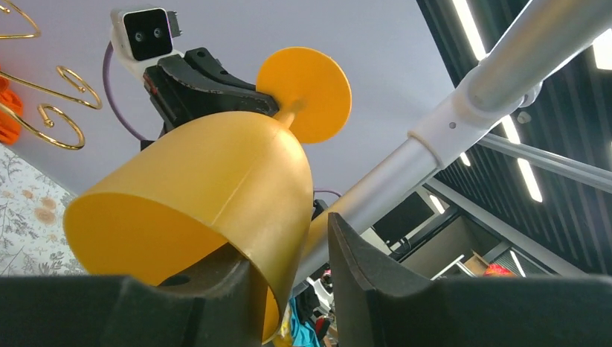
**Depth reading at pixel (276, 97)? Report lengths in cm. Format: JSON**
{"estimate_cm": 24.3}

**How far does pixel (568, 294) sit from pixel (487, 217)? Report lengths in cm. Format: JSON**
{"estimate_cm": 529.8}

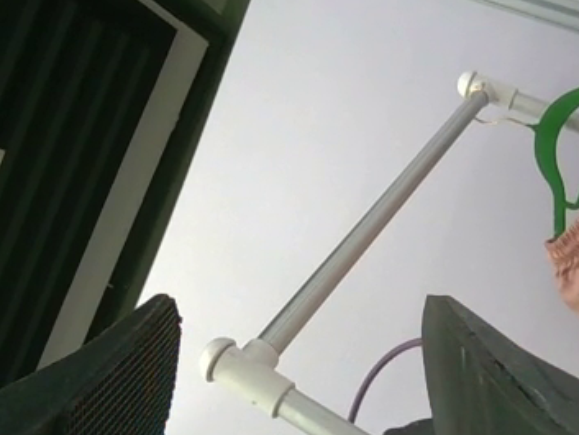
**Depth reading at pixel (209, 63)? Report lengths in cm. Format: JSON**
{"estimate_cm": 273.9}

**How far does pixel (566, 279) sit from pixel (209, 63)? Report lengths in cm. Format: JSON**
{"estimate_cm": 215.2}

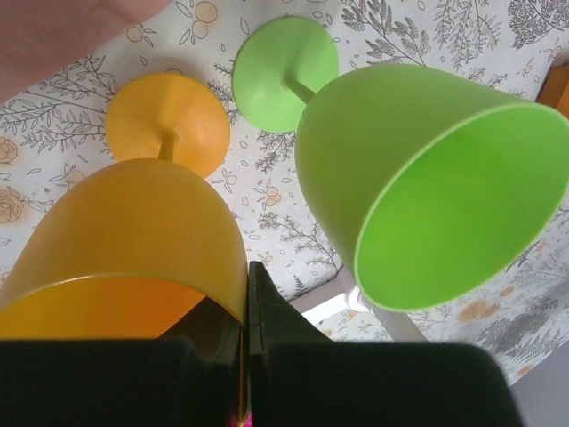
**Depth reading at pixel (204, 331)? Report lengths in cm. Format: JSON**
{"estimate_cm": 7.8}

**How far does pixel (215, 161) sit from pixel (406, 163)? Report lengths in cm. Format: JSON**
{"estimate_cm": 15.4}

